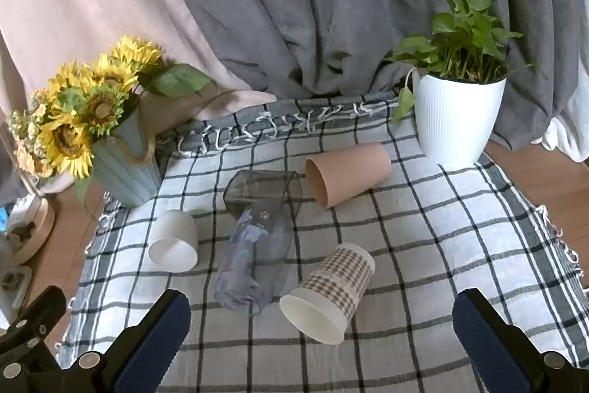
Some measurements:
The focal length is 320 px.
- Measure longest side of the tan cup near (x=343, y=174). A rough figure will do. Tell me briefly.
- That's around 12 cm.
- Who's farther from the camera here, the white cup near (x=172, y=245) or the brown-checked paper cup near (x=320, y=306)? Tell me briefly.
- My answer is the white cup.
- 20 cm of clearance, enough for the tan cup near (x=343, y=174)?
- Yes.
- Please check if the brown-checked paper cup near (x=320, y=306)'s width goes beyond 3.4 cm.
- Yes.
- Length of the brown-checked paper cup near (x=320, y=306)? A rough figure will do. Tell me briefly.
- Roughly 11 cm.
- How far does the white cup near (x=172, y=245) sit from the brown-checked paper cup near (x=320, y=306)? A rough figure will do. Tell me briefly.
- It's about 21 cm.
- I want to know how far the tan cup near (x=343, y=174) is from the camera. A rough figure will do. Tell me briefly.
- 41 cm, roughly.
